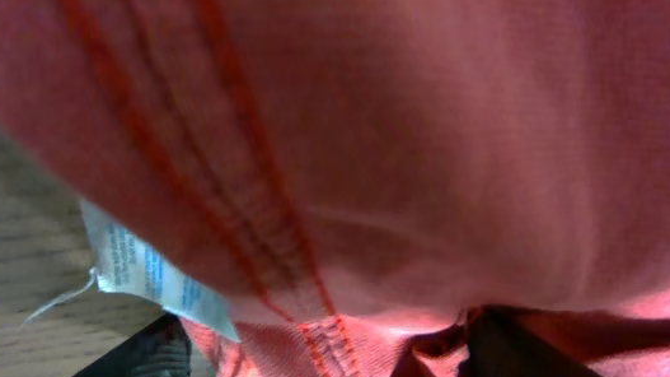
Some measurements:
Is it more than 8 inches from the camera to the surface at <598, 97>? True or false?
False
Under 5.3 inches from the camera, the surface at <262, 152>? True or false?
True
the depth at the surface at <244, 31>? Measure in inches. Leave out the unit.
2.5
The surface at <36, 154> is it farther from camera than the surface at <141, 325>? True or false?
False
